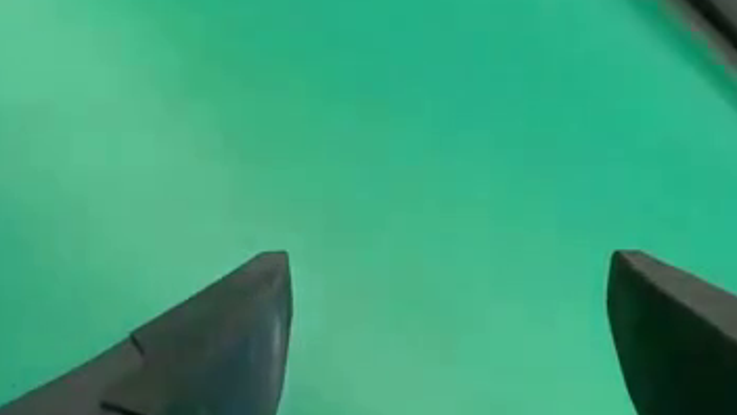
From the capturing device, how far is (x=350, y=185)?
0.27 metres

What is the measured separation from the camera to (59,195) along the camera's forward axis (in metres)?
0.25

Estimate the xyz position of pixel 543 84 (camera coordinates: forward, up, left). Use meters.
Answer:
(0.304, 0.056, -0.080)

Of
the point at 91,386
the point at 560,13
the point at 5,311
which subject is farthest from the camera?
the point at 560,13

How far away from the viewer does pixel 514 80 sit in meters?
0.30

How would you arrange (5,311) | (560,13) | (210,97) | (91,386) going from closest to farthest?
(91,386) → (5,311) → (210,97) → (560,13)

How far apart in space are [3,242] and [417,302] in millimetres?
151

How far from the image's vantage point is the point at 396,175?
27.8 centimetres

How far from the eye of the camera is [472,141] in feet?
0.95

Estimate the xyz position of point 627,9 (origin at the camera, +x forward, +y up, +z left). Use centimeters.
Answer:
(32.6, 9.8, -12.8)

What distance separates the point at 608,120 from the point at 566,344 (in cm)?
10.5

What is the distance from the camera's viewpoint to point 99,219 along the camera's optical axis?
25.3 cm

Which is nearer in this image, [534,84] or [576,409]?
[576,409]

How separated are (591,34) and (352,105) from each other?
0.12 meters

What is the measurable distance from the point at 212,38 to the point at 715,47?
0.792 ft

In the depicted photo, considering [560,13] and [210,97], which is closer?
[210,97]

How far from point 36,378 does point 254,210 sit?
9.3 cm

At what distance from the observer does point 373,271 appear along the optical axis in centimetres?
26.3

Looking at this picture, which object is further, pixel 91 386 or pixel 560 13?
pixel 560 13

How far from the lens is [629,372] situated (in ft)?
0.34

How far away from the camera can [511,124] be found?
294 mm

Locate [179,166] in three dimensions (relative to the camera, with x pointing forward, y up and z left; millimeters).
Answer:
(264, 16, 73)

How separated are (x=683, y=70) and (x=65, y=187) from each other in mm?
278
